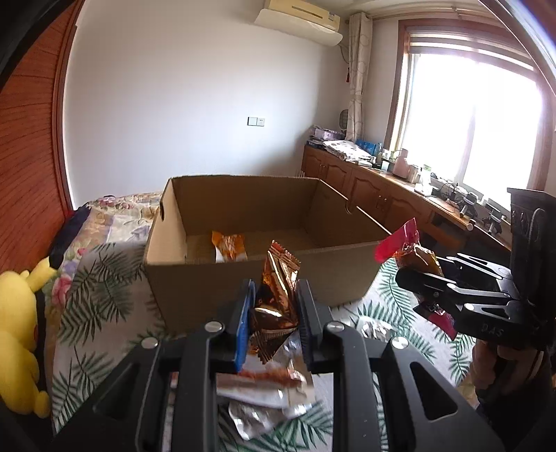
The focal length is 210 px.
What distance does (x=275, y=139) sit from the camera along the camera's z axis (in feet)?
6.665

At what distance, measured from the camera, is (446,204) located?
1.093 m

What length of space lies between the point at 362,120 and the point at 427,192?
108.6 centimetres

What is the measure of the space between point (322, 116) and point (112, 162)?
2.182 m

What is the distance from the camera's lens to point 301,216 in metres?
0.473

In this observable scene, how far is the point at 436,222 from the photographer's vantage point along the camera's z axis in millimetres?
1048

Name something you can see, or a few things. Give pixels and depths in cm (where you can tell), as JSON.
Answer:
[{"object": "copper foil packet", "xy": [278, 295], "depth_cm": 10.3}, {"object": "yellow plush toy", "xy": [17, 333]}, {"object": "leaf-print bedspread", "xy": [100, 278], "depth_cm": 26.2}, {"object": "open cardboard box", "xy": [323, 278], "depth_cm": 24.5}, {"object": "window-side cabinet", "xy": [375, 194]}]

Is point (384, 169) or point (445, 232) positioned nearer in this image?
point (445, 232)

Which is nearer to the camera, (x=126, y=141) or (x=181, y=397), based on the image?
(x=181, y=397)

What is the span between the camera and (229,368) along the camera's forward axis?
0.212 ft

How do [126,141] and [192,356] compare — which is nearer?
[192,356]

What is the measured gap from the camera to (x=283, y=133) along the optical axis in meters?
2.026

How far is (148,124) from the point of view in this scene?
1439 millimetres

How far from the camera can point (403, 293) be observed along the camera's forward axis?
0.342m

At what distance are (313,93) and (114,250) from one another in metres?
2.260

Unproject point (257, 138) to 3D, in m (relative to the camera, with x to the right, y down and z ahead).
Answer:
(-0.183, -0.907, 1.952)

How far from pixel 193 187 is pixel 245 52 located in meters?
1.863

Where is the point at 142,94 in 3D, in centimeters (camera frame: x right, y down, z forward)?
(-112.3, -114.8, 126.0)
